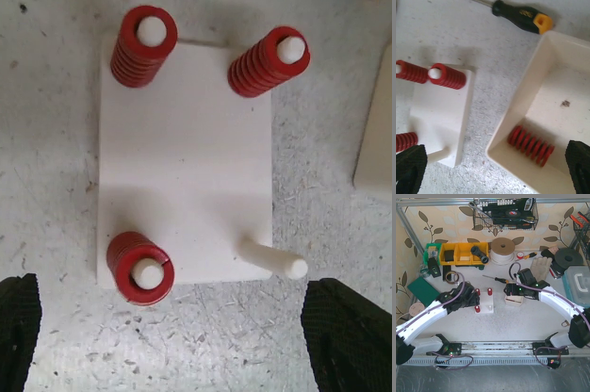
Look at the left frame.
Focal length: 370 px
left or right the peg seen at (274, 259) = Right
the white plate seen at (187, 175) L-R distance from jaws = Right by 6 mm
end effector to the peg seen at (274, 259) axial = 94 mm
